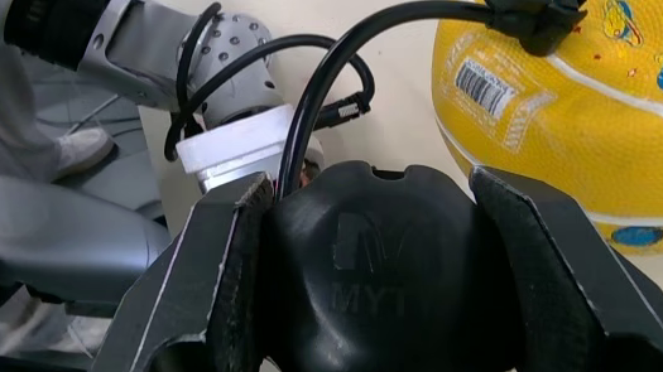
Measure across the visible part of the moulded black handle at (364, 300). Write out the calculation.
Real size ≈ 3.9 cm
Edges: (267, 300), (517, 300)
Apparent size = 517 - 267 = 250 px
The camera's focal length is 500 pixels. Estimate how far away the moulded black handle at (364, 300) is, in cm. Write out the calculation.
Distance = focal length · real size / apparent size = 500 · 3.9 / 250 = 7.8 cm
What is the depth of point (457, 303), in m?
0.073
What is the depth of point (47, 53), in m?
0.281
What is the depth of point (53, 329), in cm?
88.4
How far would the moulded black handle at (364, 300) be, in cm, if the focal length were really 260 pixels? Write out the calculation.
Distance = focal length · real size / apparent size = 260 · 3.9 / 250 = 4.1 cm
